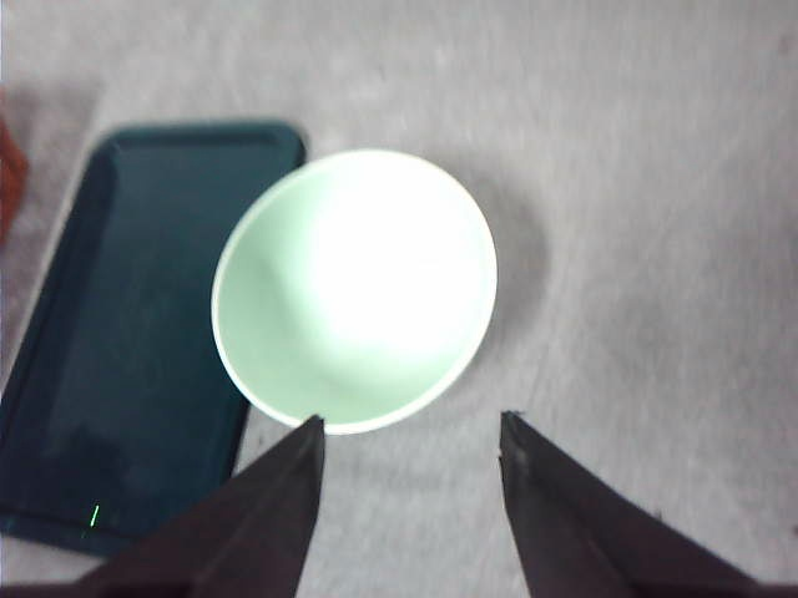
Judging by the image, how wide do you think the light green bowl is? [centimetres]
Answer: 13.6 centimetres
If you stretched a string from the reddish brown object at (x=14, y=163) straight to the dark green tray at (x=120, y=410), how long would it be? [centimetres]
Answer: 20.8 centimetres
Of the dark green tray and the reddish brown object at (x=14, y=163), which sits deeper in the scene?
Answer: the reddish brown object
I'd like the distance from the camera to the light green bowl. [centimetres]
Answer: 32.0 centimetres
